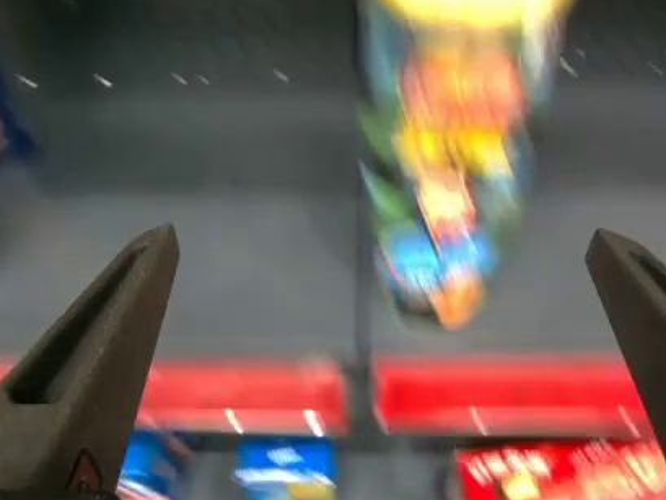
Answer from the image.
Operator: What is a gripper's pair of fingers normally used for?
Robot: Grasping and holding objects
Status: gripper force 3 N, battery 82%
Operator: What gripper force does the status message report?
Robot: 3 N
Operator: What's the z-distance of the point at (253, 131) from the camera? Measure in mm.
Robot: 443 millimeters
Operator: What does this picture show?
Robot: A blurry wrist-camera view of dark grey shelving with red strips along its front edge and a colourful item on it, framed by two gripper fingers.
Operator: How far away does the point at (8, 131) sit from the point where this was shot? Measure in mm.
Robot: 436 millimeters
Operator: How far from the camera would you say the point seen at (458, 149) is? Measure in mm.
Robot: 257 millimeters
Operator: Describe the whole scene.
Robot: Two dark gripper fingers reach in from the left and right toward a dark grey shelf, and the view is smeared by motion blur. A multicoloured item with yellow, orange, green and blue patches is on the shelf, right of centre. Red strips run along the shelf's front edge, with blue and red packages partly visible below.
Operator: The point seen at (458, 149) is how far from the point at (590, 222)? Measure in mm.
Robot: 148 millimeters
